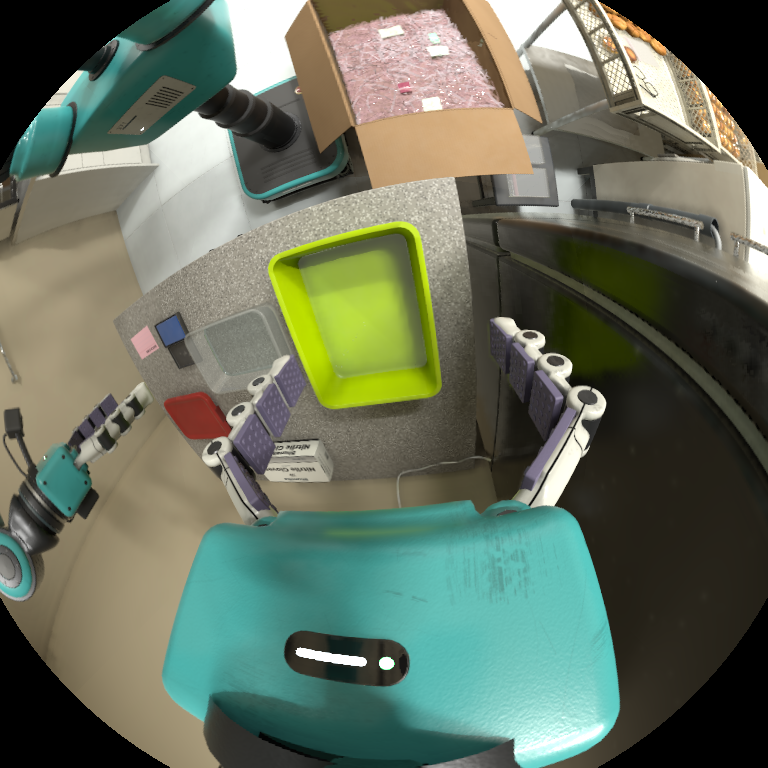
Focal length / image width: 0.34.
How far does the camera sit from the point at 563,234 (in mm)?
176

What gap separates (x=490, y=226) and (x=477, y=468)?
2.130ft

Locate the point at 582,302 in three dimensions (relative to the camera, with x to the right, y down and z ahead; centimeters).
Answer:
(17.6, -7.2, 18.1)

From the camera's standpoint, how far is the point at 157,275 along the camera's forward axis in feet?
4.062

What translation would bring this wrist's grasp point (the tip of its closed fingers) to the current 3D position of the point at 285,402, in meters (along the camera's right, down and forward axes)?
(-0.060, 0.028, -0.006)

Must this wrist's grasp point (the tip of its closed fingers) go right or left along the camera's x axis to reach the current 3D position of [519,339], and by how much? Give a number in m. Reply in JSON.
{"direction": "right", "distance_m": 0.058}

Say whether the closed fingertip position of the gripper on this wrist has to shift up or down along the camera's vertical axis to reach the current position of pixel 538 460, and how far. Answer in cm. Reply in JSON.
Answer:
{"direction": "down", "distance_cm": 3.8}

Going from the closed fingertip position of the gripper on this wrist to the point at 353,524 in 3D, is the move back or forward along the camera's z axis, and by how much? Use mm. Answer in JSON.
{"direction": "back", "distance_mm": 101}

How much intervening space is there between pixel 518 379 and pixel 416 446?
608mm

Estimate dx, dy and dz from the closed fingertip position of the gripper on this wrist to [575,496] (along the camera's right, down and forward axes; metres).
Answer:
(0.203, 0.139, 0.067)

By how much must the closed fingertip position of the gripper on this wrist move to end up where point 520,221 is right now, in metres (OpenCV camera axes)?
(0.171, -0.191, 0.115)

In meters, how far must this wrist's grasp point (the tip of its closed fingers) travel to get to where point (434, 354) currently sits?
0.296

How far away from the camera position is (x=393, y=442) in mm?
686

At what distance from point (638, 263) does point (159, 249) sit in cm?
209.7

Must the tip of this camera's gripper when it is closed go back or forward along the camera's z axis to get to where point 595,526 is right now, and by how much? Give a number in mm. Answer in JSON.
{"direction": "forward", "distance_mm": 19}

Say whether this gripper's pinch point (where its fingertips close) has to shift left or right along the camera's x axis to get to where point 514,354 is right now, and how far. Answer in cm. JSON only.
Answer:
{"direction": "right", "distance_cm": 5.3}

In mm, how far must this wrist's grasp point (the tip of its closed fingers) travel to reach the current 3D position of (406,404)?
466

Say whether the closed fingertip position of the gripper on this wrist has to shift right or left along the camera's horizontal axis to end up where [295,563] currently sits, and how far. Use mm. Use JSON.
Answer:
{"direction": "left", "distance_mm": 20}

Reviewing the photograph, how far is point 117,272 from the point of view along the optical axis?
104.9cm

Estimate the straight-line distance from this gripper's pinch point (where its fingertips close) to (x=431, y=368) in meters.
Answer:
0.353
